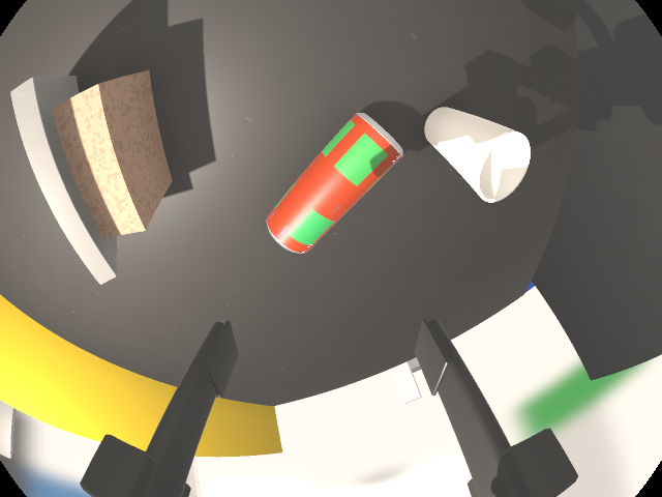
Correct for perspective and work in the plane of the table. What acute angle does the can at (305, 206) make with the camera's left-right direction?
48°
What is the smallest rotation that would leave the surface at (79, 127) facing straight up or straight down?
0°
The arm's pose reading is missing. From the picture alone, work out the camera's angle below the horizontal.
44°
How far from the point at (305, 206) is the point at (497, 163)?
18.3 centimeters
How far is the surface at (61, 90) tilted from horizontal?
65°
